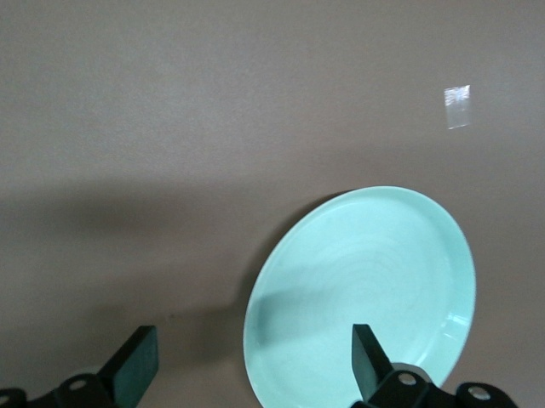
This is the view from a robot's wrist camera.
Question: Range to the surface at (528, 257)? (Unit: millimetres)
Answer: about 294 millimetres

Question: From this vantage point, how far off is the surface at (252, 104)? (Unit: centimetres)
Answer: about 19.6 centimetres

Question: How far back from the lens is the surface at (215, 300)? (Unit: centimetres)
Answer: about 20.4 centimetres

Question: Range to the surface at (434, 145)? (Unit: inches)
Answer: about 9.6 inches

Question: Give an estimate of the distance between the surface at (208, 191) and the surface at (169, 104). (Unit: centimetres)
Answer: about 5.3 centimetres

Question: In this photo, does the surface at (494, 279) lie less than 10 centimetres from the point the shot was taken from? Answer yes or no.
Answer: no

